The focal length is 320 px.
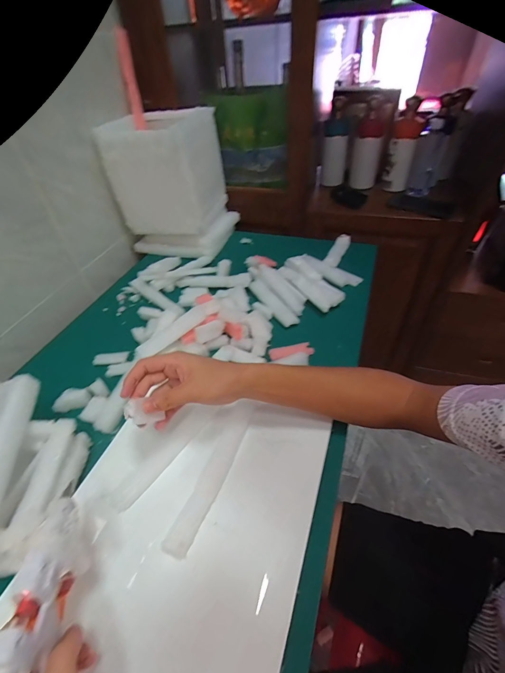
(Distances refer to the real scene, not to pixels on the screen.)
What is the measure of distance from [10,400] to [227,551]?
0.319 m

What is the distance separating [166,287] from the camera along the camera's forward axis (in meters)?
0.730

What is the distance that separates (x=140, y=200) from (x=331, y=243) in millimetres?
480

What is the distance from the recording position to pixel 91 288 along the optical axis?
756 millimetres

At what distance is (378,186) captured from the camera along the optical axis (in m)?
0.927

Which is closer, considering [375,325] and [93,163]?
[93,163]

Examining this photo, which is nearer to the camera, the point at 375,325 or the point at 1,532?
the point at 1,532

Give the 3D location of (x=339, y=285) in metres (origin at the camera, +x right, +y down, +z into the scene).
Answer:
(0.196, -0.115, 0.708)

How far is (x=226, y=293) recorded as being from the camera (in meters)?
0.643

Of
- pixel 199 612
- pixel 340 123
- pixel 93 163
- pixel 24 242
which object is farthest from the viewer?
pixel 340 123

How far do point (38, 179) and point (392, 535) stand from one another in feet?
2.903

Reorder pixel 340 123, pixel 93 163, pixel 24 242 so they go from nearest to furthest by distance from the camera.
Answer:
pixel 24 242 → pixel 93 163 → pixel 340 123

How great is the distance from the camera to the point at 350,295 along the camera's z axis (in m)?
0.655

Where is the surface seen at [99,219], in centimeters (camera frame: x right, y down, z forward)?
(-36.3, -27.8, 75.1)

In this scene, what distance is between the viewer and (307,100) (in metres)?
0.719

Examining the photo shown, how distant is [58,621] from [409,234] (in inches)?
36.65

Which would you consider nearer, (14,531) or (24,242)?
(14,531)

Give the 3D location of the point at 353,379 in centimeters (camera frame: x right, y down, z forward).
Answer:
(13.3, 5.7, 41.6)

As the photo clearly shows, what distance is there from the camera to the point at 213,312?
609 millimetres

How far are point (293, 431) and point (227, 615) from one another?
217 millimetres

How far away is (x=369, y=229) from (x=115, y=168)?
65.1 cm

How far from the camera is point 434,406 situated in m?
0.389

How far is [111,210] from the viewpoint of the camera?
77.1 cm
